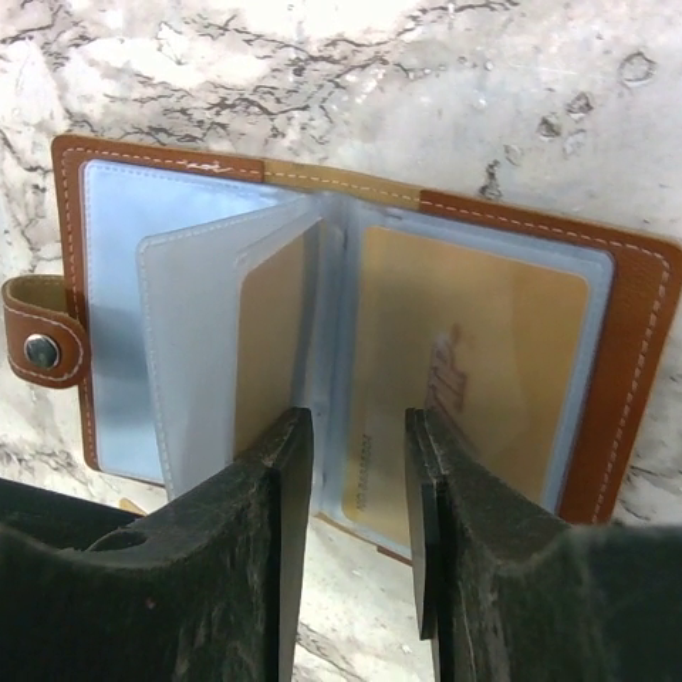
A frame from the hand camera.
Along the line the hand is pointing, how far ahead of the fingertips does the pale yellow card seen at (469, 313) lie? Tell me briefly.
0.5 inches.
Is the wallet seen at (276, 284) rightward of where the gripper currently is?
No.
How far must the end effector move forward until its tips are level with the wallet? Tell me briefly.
0.5 inches from the fingertips.
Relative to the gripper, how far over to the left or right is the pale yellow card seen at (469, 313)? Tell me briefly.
Roughly 1.0 inches to the right.
